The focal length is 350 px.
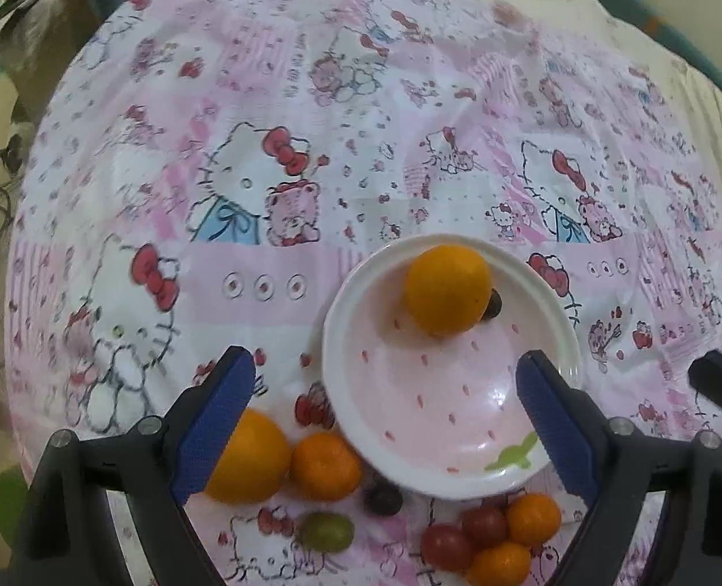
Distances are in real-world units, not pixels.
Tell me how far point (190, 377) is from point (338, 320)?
0.106 metres

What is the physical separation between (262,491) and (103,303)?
0.510 feet

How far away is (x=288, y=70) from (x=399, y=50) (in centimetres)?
15.0

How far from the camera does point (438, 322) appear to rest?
0.775ft

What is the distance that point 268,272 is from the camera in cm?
24.6

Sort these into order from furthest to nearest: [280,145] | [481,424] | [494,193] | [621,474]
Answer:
[494,193]
[280,145]
[481,424]
[621,474]

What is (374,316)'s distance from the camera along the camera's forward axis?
253 mm

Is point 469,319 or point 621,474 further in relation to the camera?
point 469,319

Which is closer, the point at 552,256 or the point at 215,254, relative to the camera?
the point at 215,254

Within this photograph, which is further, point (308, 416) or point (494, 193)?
point (494, 193)

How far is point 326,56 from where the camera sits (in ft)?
1.146

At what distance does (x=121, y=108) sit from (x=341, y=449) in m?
0.352

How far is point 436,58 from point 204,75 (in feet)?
0.966

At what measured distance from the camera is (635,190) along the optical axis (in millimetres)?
326

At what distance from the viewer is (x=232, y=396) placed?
0.098 m

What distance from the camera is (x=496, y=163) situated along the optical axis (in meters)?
0.336

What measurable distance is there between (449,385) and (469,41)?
44.8 centimetres

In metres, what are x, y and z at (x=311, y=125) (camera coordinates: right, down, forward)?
(-0.049, -0.158, 0.308)

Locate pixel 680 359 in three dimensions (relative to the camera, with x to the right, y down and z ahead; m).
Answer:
(0.355, 0.088, 0.273)

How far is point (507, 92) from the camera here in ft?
1.270

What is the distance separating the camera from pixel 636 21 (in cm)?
64.7

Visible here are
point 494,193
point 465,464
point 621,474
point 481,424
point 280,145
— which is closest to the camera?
point 621,474

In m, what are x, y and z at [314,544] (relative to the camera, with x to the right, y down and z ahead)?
(-0.031, 0.155, 0.175)
